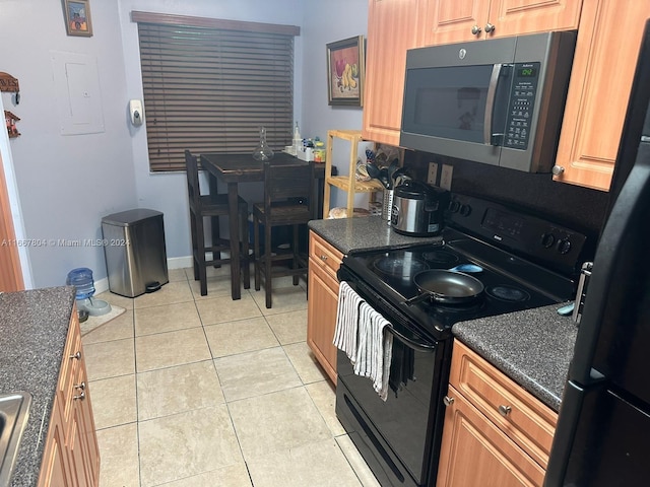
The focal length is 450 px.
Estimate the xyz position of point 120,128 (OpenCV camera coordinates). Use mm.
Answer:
(-1596, -899, 3498)

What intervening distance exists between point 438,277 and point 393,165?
1.00 metres

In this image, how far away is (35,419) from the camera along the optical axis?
95 cm

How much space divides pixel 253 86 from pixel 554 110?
3.09 m

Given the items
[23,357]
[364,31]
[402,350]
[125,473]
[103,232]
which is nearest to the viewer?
[23,357]

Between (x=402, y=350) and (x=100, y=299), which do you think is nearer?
(x=402, y=350)

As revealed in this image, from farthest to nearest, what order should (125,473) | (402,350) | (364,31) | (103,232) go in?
1. (103,232)
2. (364,31)
3. (125,473)
4. (402,350)

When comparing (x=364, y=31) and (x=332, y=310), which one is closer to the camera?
(x=332, y=310)

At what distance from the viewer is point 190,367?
2609mm

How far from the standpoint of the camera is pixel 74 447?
4.20ft

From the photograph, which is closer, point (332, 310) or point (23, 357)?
point (23, 357)

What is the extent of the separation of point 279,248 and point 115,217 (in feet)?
4.35

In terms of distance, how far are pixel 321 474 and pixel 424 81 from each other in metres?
1.66

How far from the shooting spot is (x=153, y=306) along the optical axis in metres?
3.36

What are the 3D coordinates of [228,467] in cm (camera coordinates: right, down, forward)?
(-41, 95, 191)

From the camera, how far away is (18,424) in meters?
0.94

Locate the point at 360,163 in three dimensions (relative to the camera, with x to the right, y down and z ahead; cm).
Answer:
(22, -50, 283)

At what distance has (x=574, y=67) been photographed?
4.09 feet

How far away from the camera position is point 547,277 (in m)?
1.57

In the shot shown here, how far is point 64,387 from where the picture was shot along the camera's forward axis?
1.20m

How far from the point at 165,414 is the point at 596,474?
1986mm

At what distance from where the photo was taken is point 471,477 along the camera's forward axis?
4.35ft

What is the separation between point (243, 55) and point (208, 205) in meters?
1.37
